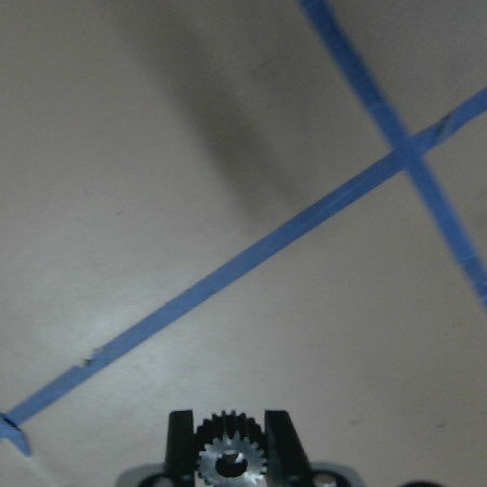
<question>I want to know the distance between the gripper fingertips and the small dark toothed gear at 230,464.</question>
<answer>0.020 m away.</answer>
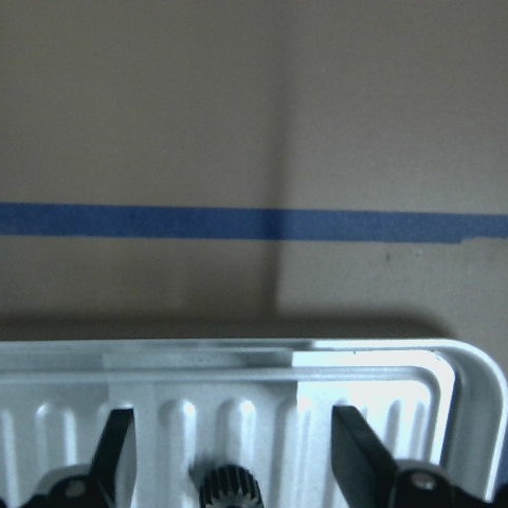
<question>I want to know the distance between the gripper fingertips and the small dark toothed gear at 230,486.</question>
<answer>0.022 m away.</answer>
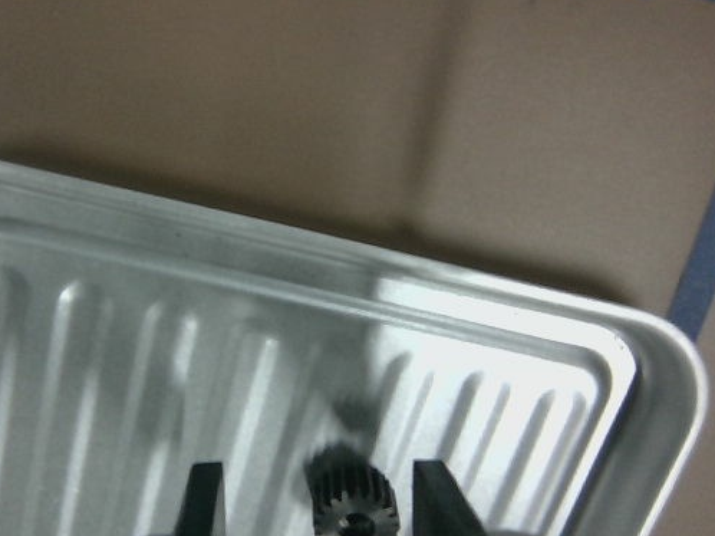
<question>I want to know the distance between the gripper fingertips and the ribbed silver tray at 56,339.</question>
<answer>0.073 m away.</answer>
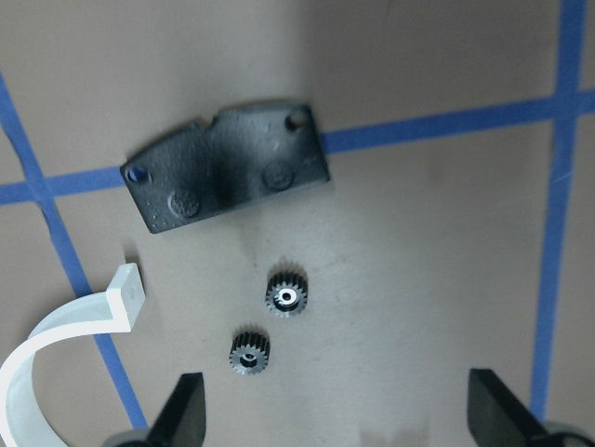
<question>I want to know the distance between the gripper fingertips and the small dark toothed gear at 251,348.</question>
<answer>0.080 m away.</answer>
